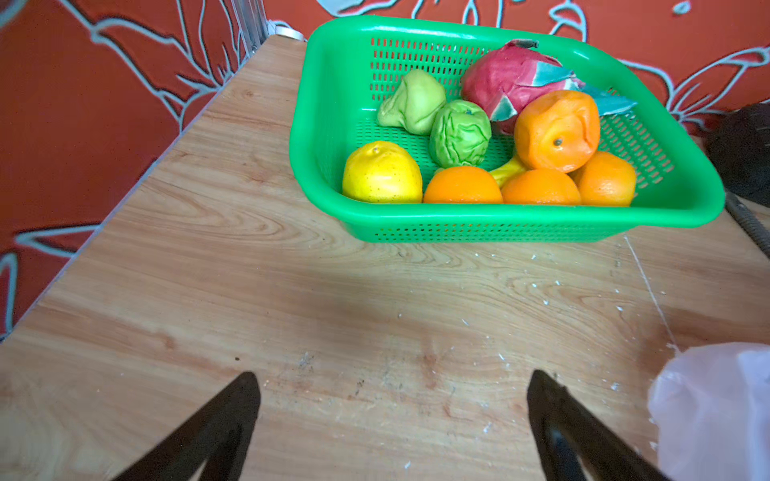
Input: How far from the tips of my gripper is the lemon @ (381, 177)?
1) 5.3 centimeters 2) 27.5 centimeters 3) 9.1 centimeters 4) 15.8 centimeters
Output: 4
Input: What three-part shift, in the hand's frame, reaches the plastic bag @ (710, 391)?
1) 24.2 centimeters to the right, 10.4 centimeters down, 6.6 centimeters forward 2) 24.2 centimeters to the right, 10.4 centimeters up, 6.6 centimeters forward 3) 24.2 centimeters to the left, 10.4 centimeters down, 6.6 centimeters forward 4) 24.2 centimeters to the left, 10.4 centimeters up, 6.6 centimeters forward
Output: 1
